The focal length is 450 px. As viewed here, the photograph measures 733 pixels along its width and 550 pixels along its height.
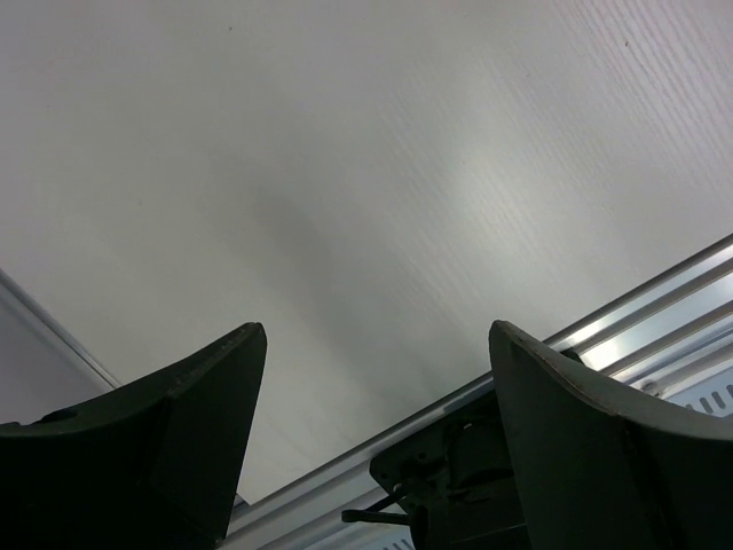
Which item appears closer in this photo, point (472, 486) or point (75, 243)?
point (472, 486)

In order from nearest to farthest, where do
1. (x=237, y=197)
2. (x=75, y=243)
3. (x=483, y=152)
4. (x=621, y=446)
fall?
(x=621, y=446)
(x=483, y=152)
(x=237, y=197)
(x=75, y=243)

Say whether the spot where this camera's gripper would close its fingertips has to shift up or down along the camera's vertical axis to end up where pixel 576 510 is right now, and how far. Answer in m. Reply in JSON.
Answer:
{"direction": "down", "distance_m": 0.025}

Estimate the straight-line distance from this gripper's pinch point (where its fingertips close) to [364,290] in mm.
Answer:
182

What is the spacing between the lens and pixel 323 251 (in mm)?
323

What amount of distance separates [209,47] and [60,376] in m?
0.312

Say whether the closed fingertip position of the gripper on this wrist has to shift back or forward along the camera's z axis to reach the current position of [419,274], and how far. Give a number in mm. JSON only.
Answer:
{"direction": "forward", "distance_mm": 174}

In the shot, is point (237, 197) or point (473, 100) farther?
point (237, 197)

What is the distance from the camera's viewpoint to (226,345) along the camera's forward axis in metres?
0.118

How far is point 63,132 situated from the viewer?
0.308 m

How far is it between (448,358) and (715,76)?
24.7cm

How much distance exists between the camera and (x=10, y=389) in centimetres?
37.8

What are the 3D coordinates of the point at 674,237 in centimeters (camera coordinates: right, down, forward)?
(20.3, -2.6, 29.8)

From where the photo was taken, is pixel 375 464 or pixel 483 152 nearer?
pixel 483 152

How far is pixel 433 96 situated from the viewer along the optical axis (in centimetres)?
27.9

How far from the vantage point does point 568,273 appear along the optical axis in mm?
313

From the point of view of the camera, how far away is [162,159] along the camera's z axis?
309mm

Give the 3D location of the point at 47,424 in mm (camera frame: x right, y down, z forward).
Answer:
(-49, 22, 67)

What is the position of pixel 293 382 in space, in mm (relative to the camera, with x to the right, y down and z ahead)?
(-65, 87, 367)

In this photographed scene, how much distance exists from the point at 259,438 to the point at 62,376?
0.184 meters

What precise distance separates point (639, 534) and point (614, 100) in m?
0.273

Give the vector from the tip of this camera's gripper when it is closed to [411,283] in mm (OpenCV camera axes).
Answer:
(28, -13, 177)

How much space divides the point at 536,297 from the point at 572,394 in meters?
0.251

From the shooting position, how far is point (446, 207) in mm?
304

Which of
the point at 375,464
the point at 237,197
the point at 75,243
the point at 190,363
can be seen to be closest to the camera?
the point at 190,363

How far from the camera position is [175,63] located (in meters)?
0.285

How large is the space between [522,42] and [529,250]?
0.131 meters
